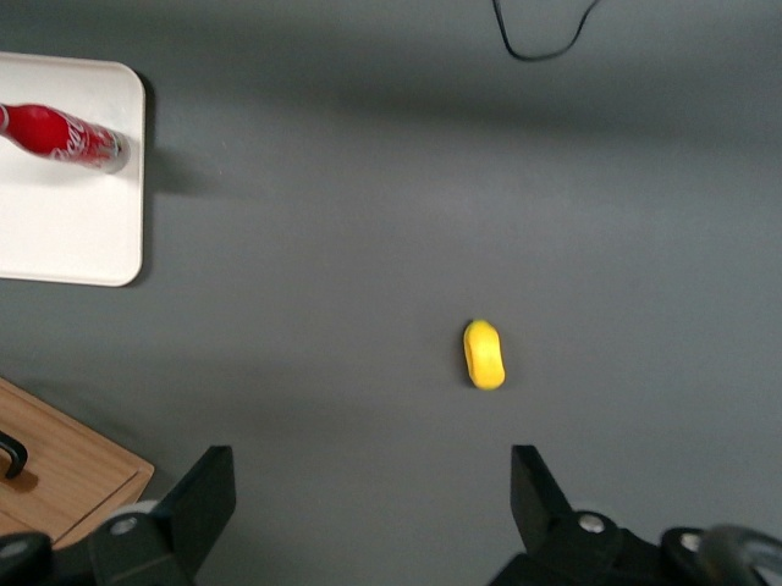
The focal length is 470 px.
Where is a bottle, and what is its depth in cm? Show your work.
Position in the image: (61, 134)
Opposite edges: (52, 159), (67, 115)
Size in pixels = √((67 − 52)² + (159 − 115)²) = 46 px
Real size ≈ 4.7 cm
Distance from the camera = focal length × real size / size in pixels = 470 × 4.7 / 46 = 48.0 cm
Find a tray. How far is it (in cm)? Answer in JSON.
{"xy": [73, 233], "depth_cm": 58.5}
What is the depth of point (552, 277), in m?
0.609
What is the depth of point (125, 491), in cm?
55.3
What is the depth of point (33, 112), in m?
0.446
